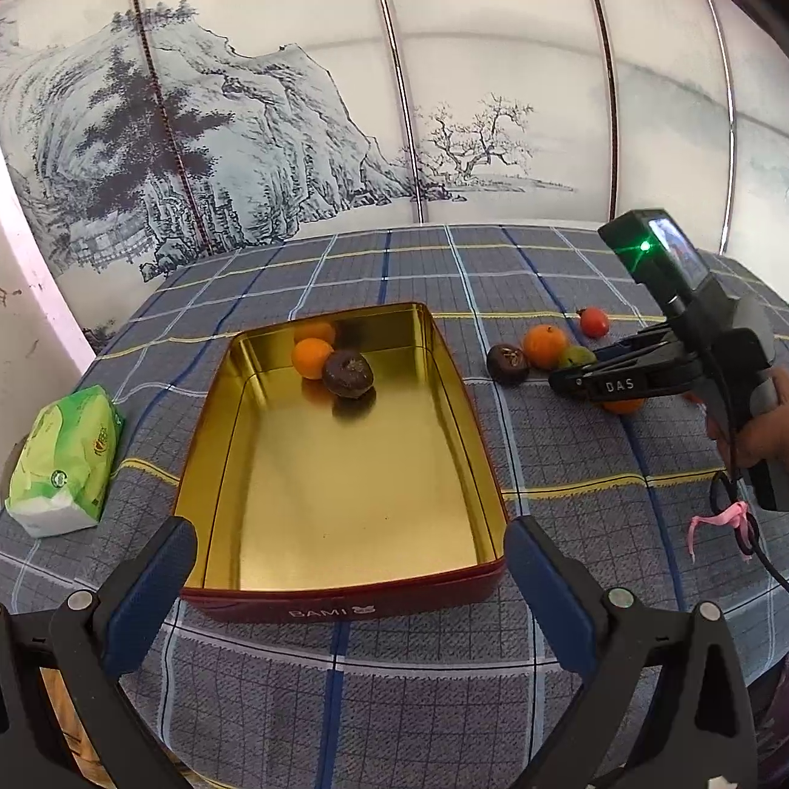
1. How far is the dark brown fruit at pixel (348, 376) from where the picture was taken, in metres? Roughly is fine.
0.29 m
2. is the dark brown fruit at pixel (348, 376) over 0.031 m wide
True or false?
True
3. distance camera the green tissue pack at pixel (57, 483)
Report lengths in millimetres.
232 mm
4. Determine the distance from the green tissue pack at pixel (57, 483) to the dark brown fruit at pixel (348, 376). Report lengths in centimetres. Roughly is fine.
26 cm
